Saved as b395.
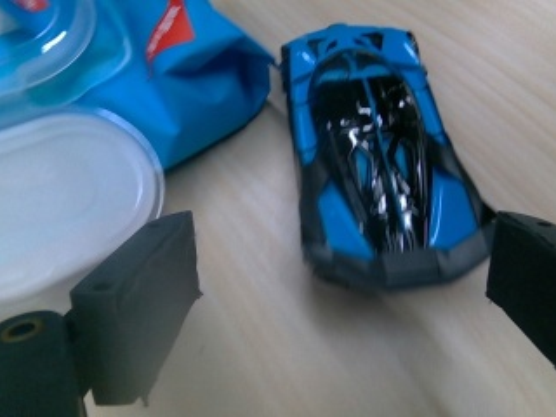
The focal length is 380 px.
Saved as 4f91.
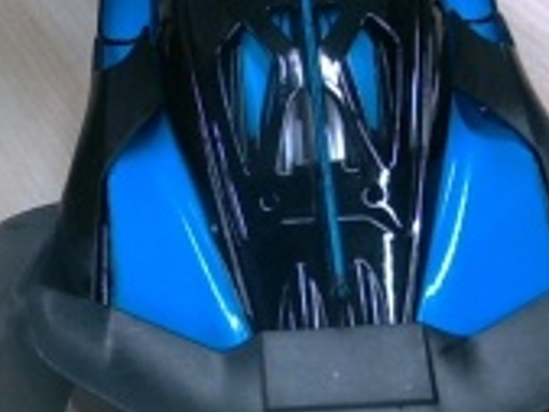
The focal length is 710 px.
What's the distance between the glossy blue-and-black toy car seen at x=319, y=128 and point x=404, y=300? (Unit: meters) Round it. About 0.02m.
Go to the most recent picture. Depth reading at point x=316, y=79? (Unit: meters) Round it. Maybe 0.08m.
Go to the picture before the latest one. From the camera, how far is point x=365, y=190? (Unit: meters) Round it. Its depth is about 0.14m.
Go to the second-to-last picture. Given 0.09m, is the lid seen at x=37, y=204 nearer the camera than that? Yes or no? no
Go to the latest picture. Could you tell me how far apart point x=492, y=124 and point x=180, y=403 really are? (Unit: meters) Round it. It comes to 0.05m.
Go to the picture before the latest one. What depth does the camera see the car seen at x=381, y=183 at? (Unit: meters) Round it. 0.14m, roughly.
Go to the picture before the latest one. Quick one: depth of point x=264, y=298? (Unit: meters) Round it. Approximately 0.15m.
